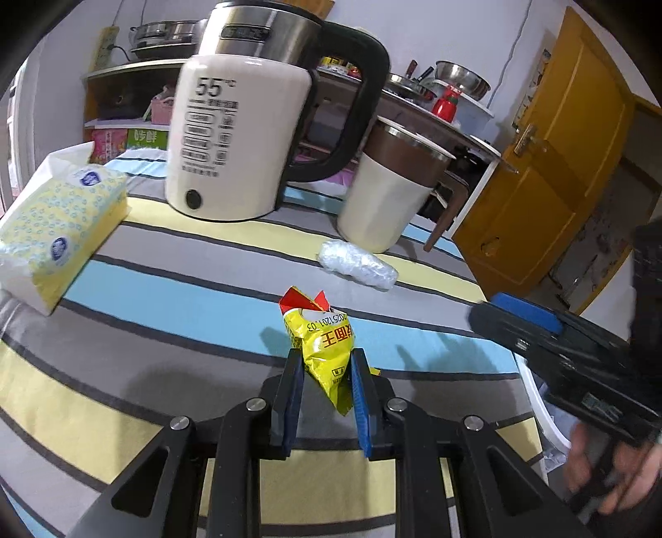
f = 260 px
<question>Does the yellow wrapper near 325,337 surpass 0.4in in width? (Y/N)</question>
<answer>Y</answer>
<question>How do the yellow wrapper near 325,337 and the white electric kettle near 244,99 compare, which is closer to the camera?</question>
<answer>the yellow wrapper</answer>
